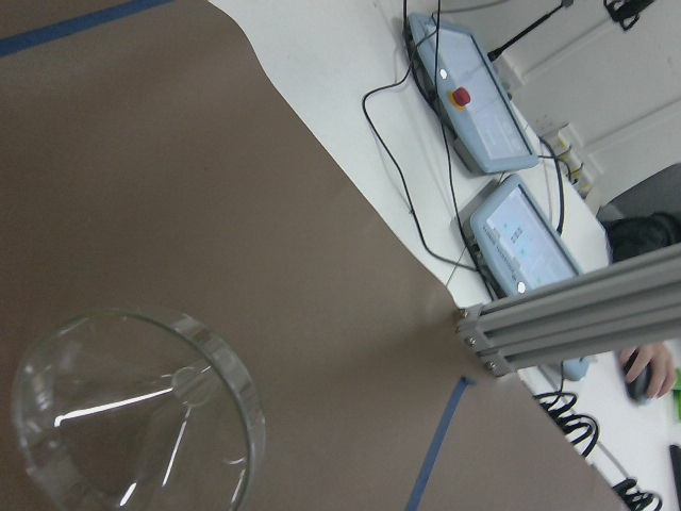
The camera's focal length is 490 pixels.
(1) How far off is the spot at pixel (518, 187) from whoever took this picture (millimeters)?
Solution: 828 millimeters
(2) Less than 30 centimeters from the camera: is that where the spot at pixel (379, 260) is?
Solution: no
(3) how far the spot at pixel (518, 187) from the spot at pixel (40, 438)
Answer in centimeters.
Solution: 76.1 centimeters
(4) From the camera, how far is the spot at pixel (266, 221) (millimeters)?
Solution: 369 millimeters
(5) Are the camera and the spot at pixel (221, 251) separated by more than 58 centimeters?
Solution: no
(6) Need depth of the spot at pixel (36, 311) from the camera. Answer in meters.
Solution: 0.267 meters
